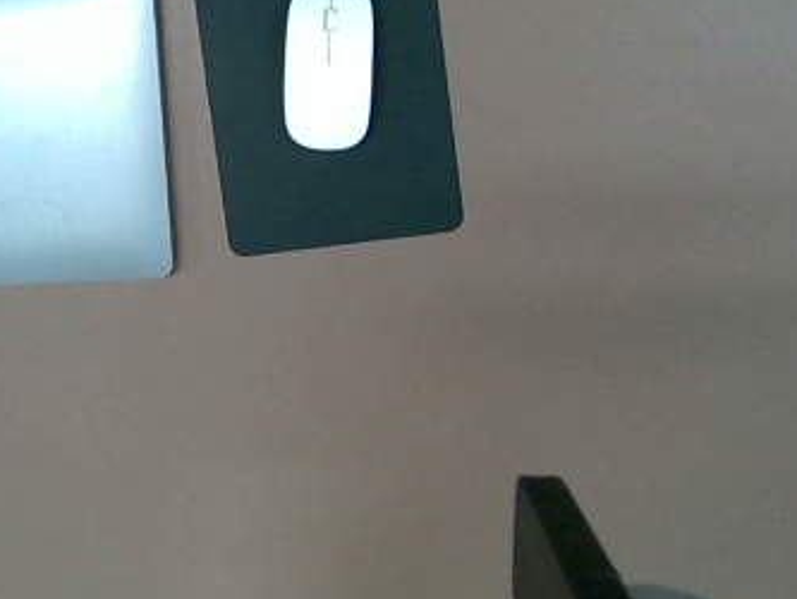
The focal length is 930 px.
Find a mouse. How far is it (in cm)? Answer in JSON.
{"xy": [326, 92], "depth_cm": 61.9}
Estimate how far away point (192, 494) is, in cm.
67.2
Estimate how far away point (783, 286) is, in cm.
63.7
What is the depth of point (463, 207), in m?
0.642
